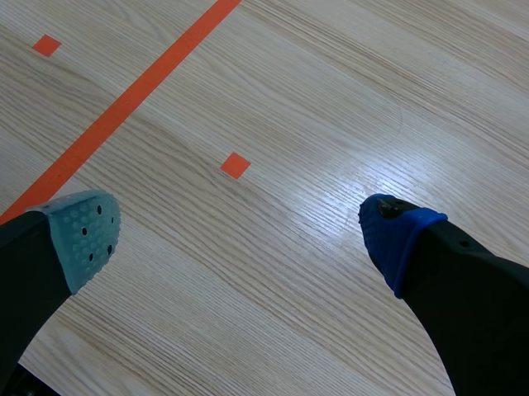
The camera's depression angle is 70 deg.
